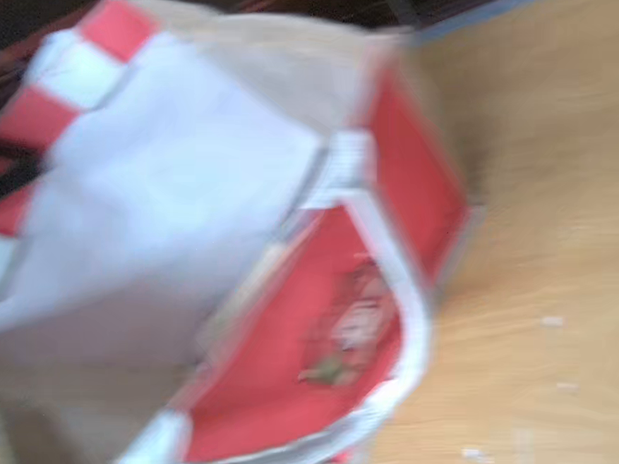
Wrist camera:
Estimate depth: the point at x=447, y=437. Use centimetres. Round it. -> The depth is 35 cm.
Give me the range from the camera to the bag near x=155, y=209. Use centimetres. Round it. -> That's 36 cm.
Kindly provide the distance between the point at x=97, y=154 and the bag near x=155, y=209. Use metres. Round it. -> ~0.06 m
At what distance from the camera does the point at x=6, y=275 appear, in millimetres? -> I'd say 391 mm.
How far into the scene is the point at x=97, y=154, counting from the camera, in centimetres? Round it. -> Depth: 38 cm.
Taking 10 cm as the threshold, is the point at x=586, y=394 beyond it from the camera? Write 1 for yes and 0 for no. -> 1
